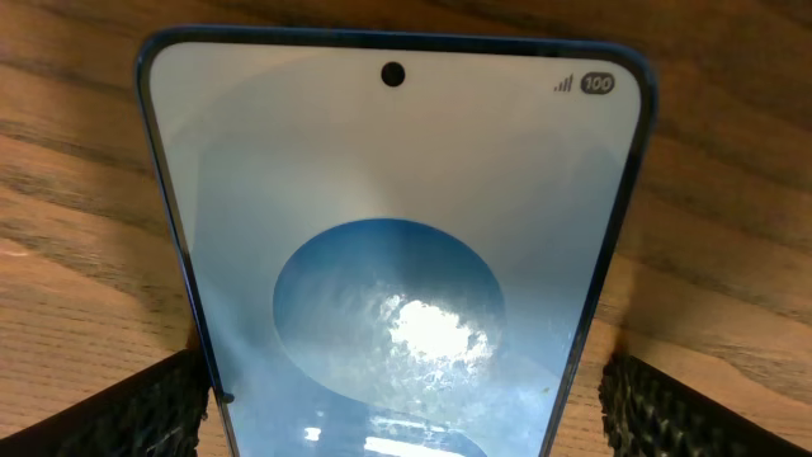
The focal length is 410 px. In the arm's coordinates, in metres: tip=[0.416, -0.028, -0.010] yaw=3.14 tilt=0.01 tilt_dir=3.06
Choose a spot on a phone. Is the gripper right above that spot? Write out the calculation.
Phone: at (399, 169)
Going straight down, the gripper lands at: (404, 374)
Offset right in the image: about -0.001 m
Offset up in the image: about 0.051 m
Image right, in the arm's axes = (cos(yaw), sin(yaw)) = (cos(3.14), sin(3.14)) = (-1.000, 0.002)
Image up, in the arm's axes = (-sin(yaw), cos(yaw)) = (-0.002, -1.000)
Move = offset right * image right + offset up * image up = -0.001 * (-1.000, 0.002) + 0.051 * (-0.002, -1.000) = (0.001, -0.051) m
Target = tip + move = (0.416, -0.028) + (0.001, -0.051) = (0.417, -0.079) m
Length of the move = sqrt(0.001^2 + (-0.051)^2) = 0.051 m
Lined up (within 0.02 m)? 0.051 >= 0.02, so no
